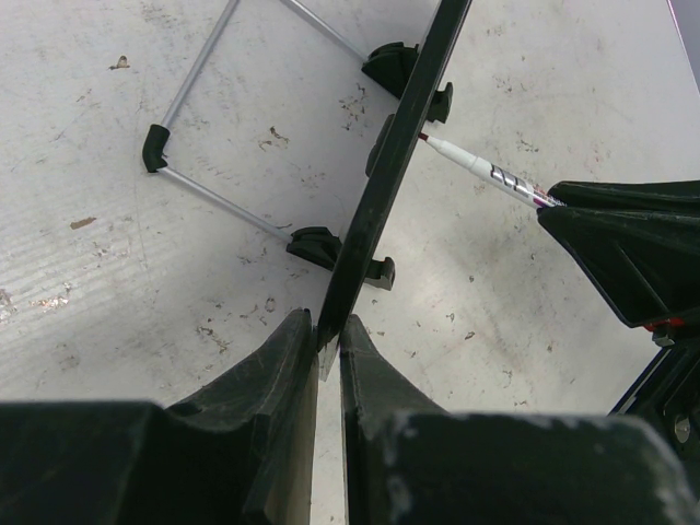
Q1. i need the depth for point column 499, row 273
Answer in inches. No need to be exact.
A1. 15 in

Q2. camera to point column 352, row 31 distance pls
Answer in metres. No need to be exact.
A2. 0.34 m

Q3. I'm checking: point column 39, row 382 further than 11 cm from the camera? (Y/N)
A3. Y

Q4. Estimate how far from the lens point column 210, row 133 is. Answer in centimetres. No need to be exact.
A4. 28 cm

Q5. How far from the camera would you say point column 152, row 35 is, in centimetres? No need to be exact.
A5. 27 cm

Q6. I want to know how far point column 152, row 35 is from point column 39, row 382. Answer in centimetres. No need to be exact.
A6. 20 cm

